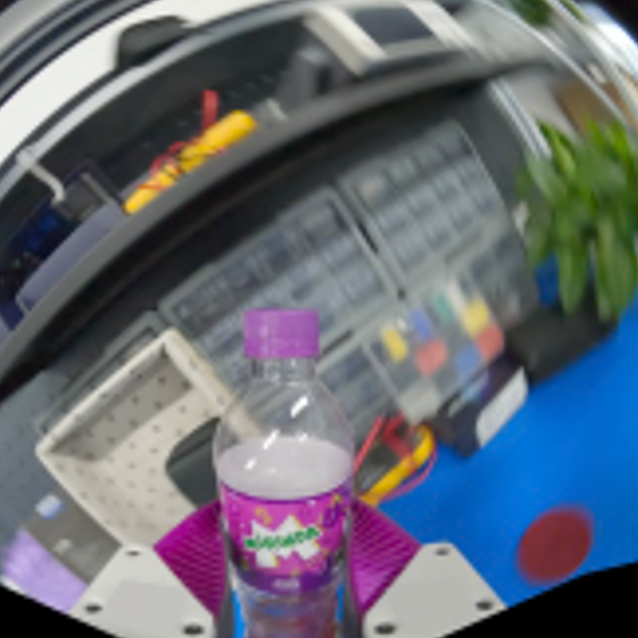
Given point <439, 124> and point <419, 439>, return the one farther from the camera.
Point <439, 124>.

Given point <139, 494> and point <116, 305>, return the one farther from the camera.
Point <116, 305>.

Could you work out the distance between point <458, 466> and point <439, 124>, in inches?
27.3 inches.

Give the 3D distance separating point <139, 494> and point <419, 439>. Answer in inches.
16.3 inches.

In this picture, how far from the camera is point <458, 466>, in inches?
15.9 inches.

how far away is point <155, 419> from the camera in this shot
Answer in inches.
15.8 inches.

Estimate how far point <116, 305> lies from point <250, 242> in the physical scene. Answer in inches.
12.0 inches.

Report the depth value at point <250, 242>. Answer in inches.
16.8 inches.

